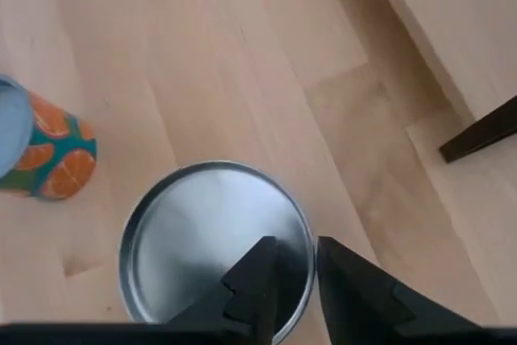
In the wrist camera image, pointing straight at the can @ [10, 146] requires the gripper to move up.
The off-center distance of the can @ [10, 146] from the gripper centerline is fourteen centimetres to the left.
